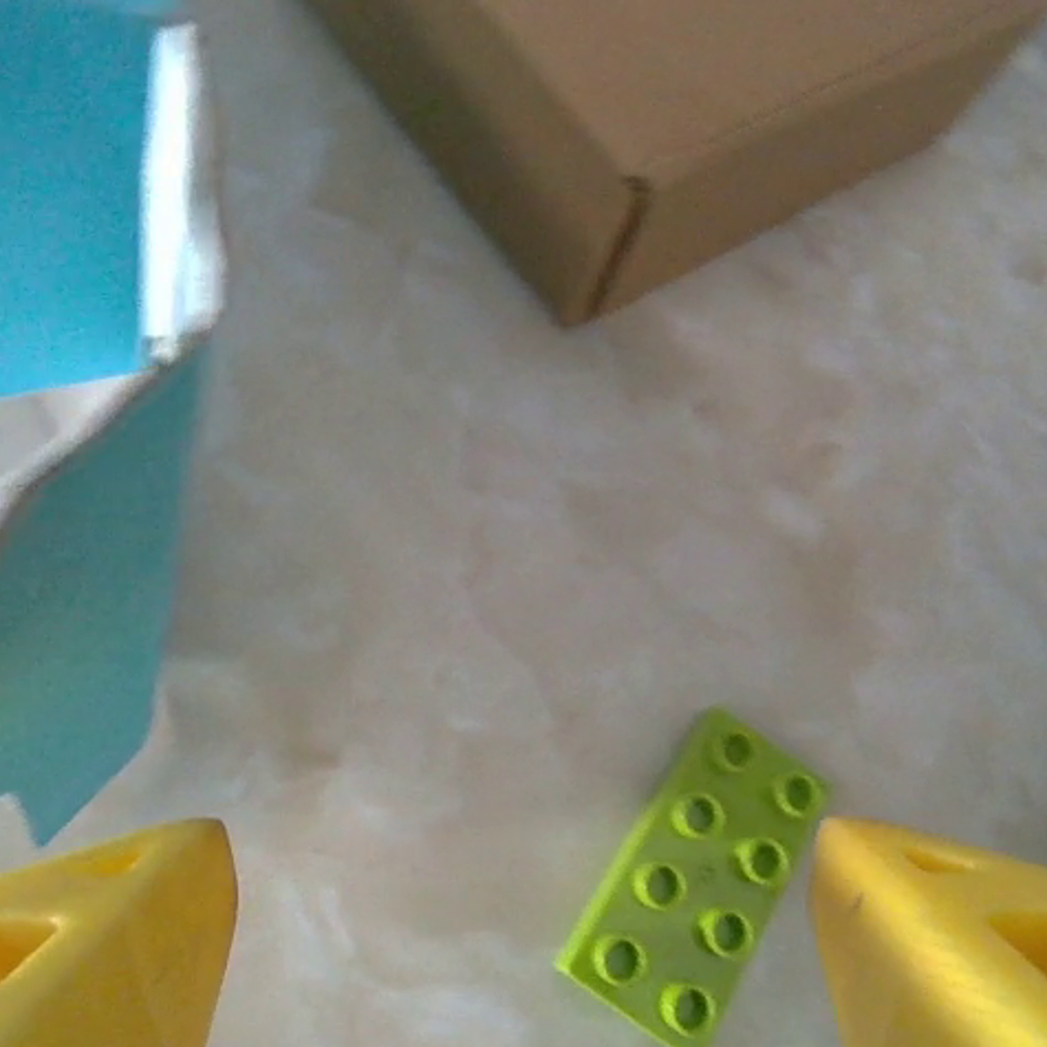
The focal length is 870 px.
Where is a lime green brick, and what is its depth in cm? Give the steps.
Pixel: (697, 904)
Edge pixels: (625, 1014), (780, 750)
Apparent span = √((780 - 625)² + (1014 - 750)²) = 306 px
Physical span ≈ 6.2 cm
Depth = focal length · physical span / apparent span = 870 · 6.2 / 306 = 17.6 cm
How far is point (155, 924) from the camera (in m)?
0.075
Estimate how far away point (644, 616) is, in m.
0.204
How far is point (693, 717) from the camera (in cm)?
19.8
